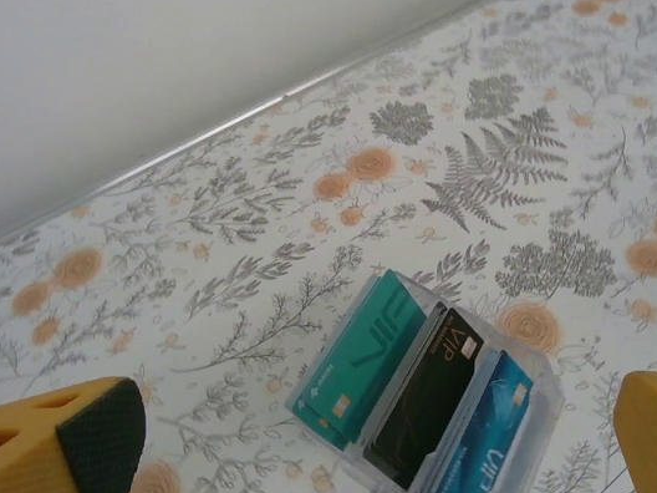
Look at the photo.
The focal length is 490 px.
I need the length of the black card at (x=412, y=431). approximately 9.1 centimeters
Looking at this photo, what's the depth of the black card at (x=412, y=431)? approximately 25.6 centimeters
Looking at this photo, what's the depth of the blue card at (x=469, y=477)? approximately 24.7 centimeters
